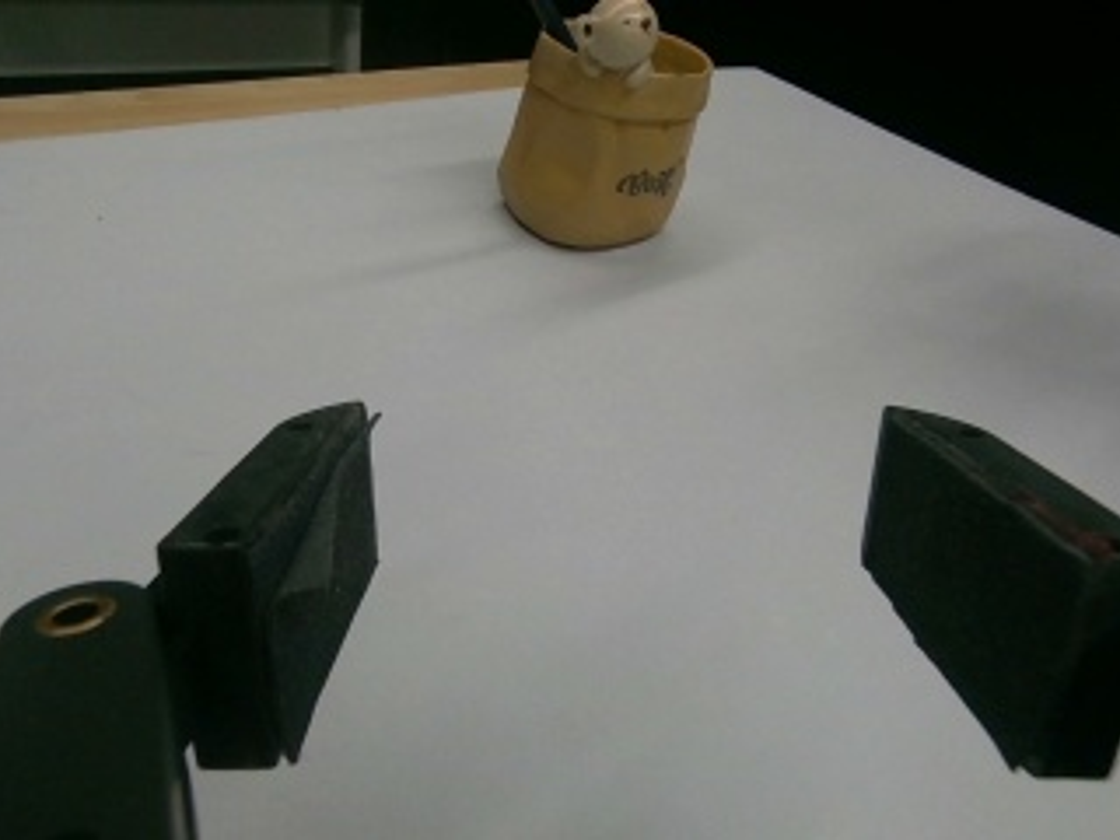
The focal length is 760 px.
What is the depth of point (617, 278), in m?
0.33
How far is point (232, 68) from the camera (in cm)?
155.3
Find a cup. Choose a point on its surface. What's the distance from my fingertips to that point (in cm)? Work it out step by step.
Where the fingertips would meet: at (611, 471), depth ≈ 11.4 cm
Cup: at (603, 131), depth ≈ 30.5 cm
Ahead = object depth - fingertip depth = 30.5 - 11.4 = 19.1 cm
Right of the fingertips ≈ 1.3 cm
Down from the fingertips ≈ -12.4 cm
Total distance = √(ahead² + right² + down²) = √(19.1² + 1.3² + (-12.4)²) = 22.8 cm
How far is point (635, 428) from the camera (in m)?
0.26
